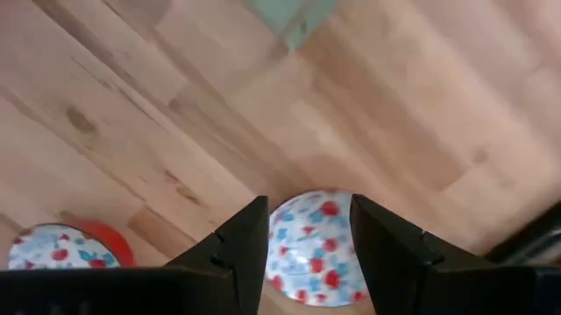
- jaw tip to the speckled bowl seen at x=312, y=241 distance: 20 cm
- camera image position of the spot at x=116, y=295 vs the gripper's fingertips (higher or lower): lower
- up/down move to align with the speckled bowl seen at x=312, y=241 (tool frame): down 13 cm
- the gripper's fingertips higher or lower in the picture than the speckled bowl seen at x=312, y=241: higher
